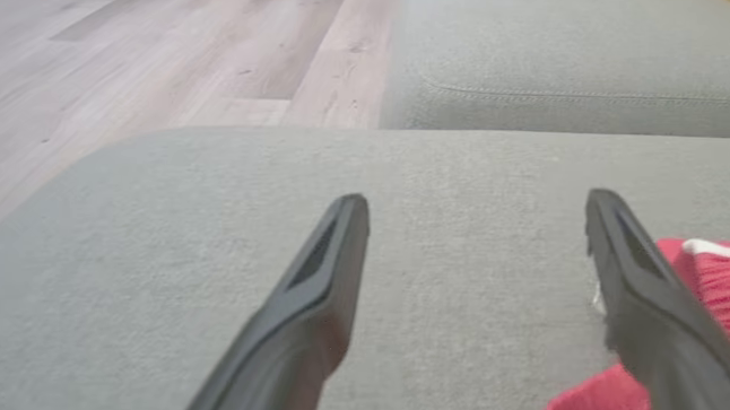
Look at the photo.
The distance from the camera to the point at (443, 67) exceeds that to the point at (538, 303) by 337 millimeters.
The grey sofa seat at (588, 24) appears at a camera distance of 632 millimeters.
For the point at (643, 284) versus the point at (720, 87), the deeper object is the point at (720, 87).
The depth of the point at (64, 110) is 1276 millimeters.
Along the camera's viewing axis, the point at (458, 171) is 368 millimeters out.
